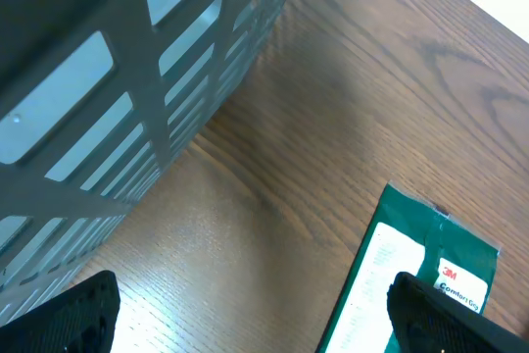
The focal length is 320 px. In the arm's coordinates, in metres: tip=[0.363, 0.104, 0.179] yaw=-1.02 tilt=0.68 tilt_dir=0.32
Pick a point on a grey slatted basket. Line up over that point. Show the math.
Grey slatted basket: pixel (36, 156)
Where the gripper would land: (208, 258)
Offset right in the image ~ -0.046 m
Offset up in the image ~ 0.028 m
Image right, in the arm's axes = (cos(yaw), sin(yaw)) = (cos(-1.02), sin(-1.02)) = (0.523, -0.852)
Image up, in the arm's axes = (-sin(yaw), cos(yaw)) = (0.852, 0.523)
Move = offset right * image right + offset up * image up = -0.046 * (0.523, -0.852) + 0.028 * (0.852, 0.523) = (0.000, 0.054) m
New position = tip + move = (0.363, 0.104) + (0.000, 0.054) = (0.363, 0.158) m
Length of the move = sqrt(0.000**2 + 0.054**2) = 0.054 m
Lined up before moving (within 0.02 m)? 0.054 >= 0.02, so no
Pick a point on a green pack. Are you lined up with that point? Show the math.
Green pack: pixel (417, 241)
Where the gripper would land: (208, 258)
Offset right in the image ~ 0.199 m
Offset up in the image ~ 0.016 m
Image right, in the arm's axes = (cos(yaw), sin(yaw)) = (cos(-1.02), sin(-1.02)) = (0.523, -0.852)
Image up, in the arm's axes = (-sin(yaw), cos(yaw)) = (0.852, 0.523)
Move = offset right * image right + offset up * image up = 0.199 * (0.523, -0.852) + 0.016 * (0.852, 0.523) = (0.118, -0.161) m
New position = tip + move = (0.363, 0.104) + (0.118, -0.161) = (0.481, -0.057) m
Length of the move = sqrt(0.118**2 + (-0.161)**2) = 0.200 m
Lined up (within 0.02 m)? 0.200 >= 0.02, so no
